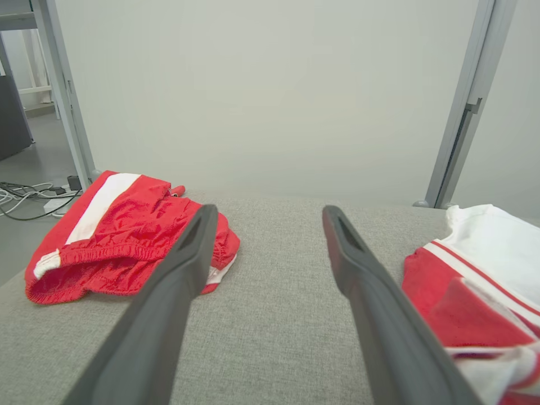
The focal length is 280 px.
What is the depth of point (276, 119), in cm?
68.5
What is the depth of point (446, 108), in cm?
60.5
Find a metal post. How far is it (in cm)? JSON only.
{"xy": [1, 57], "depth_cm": 146.9}
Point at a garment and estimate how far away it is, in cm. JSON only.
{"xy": [109, 241], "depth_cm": 29.2}
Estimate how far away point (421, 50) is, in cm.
56.4
